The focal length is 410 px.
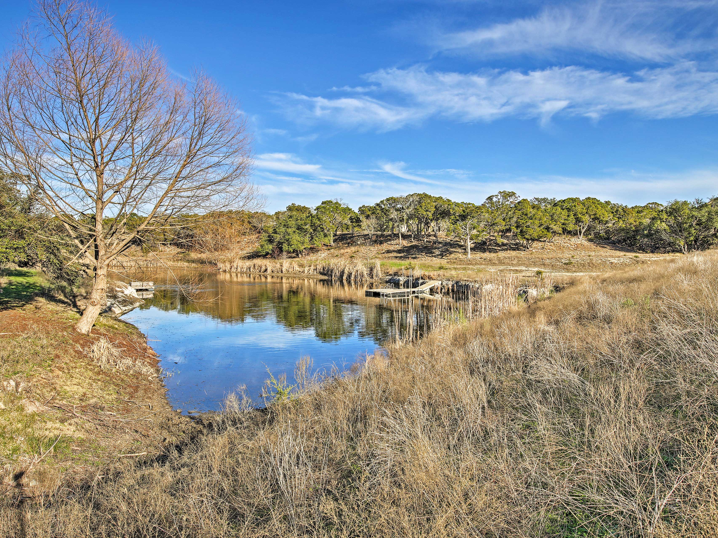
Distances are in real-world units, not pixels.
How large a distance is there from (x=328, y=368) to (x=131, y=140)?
8473 mm

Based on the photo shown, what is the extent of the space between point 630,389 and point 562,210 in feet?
183

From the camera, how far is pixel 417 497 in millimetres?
3737

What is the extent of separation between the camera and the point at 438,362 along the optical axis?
8538mm

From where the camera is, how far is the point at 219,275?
46383 millimetres

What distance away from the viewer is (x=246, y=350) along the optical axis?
15.3 meters

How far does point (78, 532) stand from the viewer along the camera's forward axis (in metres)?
3.59

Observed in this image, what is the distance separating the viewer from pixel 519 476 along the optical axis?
401 centimetres

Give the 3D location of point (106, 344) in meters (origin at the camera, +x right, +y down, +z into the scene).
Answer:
(-6.17, 1.85, 9.76)

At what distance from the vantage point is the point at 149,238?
10.8m

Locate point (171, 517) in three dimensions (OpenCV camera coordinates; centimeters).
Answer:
(-181, 240, 388)

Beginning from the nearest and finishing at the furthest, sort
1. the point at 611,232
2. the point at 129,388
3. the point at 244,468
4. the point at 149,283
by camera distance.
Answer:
1. the point at 244,468
2. the point at 129,388
3. the point at 149,283
4. the point at 611,232

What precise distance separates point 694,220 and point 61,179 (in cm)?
5313

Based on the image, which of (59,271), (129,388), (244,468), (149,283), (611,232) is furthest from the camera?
(611,232)

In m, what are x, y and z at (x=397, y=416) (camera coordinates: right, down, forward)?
(0.53, 2.07, 5.77)

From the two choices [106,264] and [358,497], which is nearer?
[358,497]

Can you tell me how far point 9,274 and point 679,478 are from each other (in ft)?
85.0

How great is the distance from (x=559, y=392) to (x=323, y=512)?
12.6 feet

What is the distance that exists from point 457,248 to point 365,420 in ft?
169

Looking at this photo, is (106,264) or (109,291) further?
(109,291)

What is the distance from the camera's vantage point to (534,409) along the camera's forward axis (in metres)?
5.28

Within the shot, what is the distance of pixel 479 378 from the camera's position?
22.6 feet

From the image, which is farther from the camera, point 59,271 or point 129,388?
point 59,271
